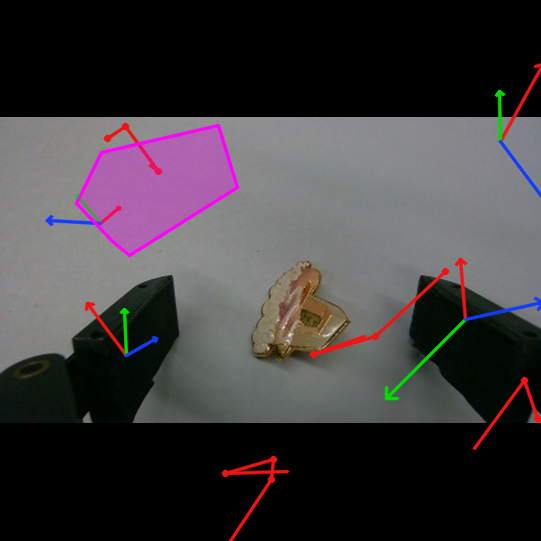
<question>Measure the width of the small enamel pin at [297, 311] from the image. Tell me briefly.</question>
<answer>About 29 mm.</answer>
